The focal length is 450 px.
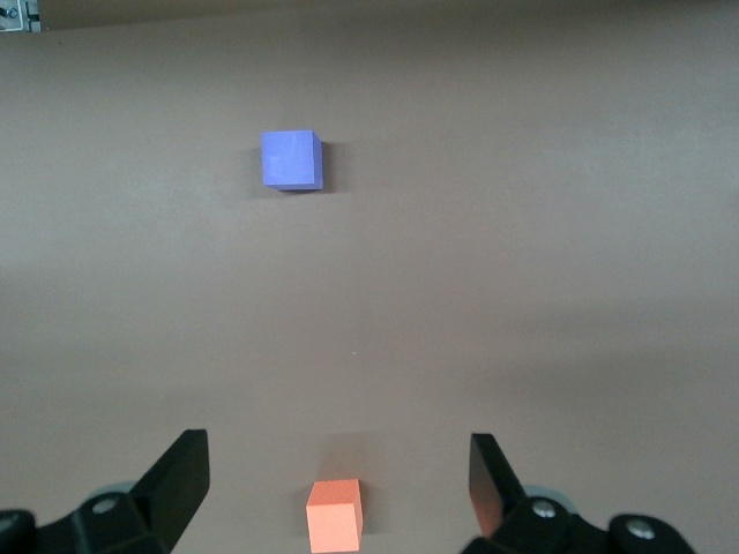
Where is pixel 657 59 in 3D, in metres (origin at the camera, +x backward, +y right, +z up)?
(-0.532, 0.343, 0.264)

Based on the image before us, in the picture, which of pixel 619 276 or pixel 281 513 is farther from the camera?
pixel 281 513

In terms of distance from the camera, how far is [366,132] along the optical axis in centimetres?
55.7

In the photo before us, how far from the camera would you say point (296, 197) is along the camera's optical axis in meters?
0.569

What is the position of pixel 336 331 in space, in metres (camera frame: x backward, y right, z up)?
(-0.584, -0.047, -0.069)

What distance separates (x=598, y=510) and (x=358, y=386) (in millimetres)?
362

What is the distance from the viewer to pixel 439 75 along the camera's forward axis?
21.48 inches

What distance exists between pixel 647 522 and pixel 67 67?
0.726m

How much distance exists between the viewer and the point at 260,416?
601 mm

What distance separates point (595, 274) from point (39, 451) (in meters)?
0.791

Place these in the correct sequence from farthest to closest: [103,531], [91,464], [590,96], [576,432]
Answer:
[91,464], [576,432], [590,96], [103,531]

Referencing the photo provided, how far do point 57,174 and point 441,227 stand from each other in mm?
506

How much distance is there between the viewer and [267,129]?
0.562 meters

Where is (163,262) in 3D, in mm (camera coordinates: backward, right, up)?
(-586, -275, 21)

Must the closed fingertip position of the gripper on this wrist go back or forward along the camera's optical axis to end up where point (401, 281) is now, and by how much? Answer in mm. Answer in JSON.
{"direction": "forward", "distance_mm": 410}

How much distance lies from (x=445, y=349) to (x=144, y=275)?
0.407 metres

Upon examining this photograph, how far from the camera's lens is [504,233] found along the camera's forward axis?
56.1cm

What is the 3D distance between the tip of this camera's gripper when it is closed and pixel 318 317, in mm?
424

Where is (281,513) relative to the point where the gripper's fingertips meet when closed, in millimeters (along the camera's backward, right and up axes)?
(-451, -116, -265)

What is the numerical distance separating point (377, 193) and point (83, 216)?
0.388 m

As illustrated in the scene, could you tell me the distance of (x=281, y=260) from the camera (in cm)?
57.8

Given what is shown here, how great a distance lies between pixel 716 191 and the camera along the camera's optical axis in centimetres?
54.4

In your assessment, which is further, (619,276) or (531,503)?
(619,276)

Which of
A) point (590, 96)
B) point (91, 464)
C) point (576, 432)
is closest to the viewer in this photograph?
point (590, 96)

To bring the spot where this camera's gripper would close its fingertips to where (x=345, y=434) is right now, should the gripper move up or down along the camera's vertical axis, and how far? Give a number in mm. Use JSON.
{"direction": "down", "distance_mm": 149}

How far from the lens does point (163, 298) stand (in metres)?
0.591
